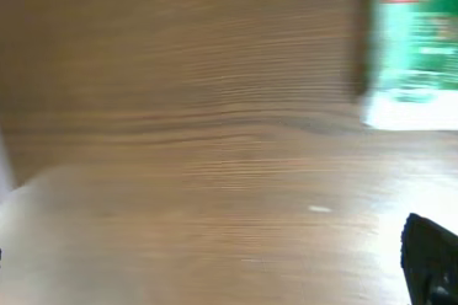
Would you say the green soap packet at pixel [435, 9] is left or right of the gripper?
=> Horizontally, the green soap packet is offset from the gripper to the right.
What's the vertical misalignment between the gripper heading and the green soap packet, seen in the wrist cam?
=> Viewed through the wrist-mounted camera, the green soap packet is displaced vertically from the gripper's boresight by 2.8cm up.
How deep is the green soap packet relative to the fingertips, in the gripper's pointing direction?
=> The forward distance from the fingertips along the gripper's pointing direction to the green soap packet is 13.9cm.
